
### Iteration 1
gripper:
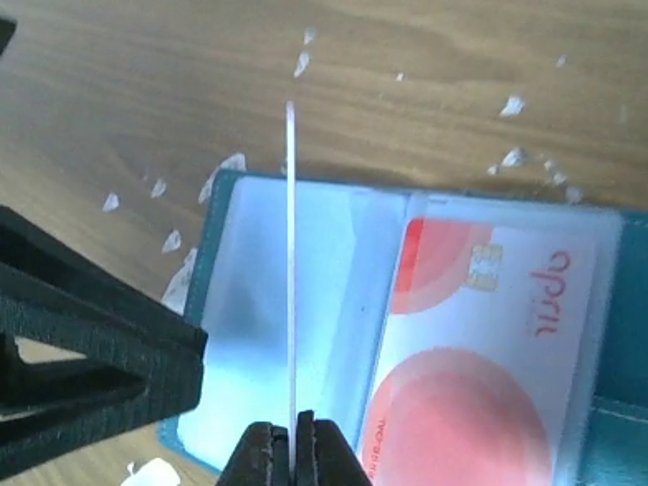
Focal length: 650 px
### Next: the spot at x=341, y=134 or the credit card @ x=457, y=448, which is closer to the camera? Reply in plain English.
the credit card @ x=457, y=448


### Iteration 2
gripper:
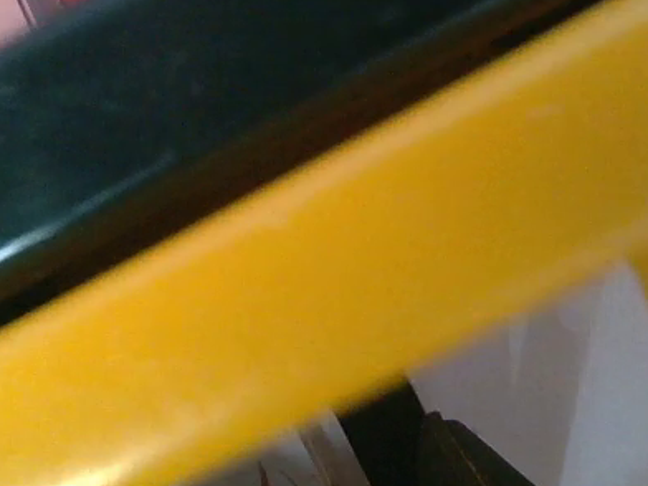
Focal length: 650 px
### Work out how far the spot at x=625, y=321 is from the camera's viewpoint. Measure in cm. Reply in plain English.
Depth: 10.2 cm.

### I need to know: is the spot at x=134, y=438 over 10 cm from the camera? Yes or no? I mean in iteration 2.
no

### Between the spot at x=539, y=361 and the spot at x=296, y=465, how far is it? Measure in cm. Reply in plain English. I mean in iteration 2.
Roughly 4.2 cm.


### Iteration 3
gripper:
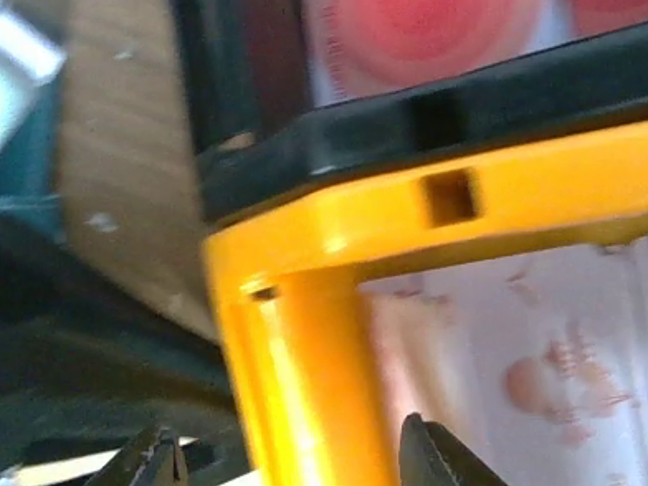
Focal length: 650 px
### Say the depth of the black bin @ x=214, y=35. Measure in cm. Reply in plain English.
It's roughly 12.4 cm from the lens.

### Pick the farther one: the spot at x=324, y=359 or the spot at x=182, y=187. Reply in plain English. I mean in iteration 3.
My answer is the spot at x=182, y=187.


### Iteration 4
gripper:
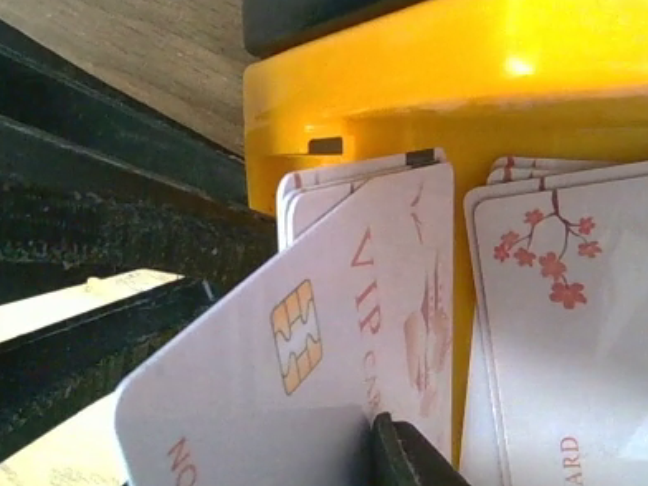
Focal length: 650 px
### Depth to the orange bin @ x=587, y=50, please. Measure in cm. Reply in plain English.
Depth: 5.4 cm.

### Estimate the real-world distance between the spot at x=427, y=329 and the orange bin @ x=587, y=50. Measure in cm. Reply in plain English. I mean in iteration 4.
approx 6.0 cm

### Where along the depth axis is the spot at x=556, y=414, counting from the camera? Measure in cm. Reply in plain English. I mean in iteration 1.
Approximately 14.3 cm.

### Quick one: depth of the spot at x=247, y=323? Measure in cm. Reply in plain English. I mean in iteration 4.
The depth is 6.5 cm.

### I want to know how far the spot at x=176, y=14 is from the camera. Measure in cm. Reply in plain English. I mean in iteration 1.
Looks like 28.8 cm.

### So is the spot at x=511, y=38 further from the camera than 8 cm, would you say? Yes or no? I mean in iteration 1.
yes

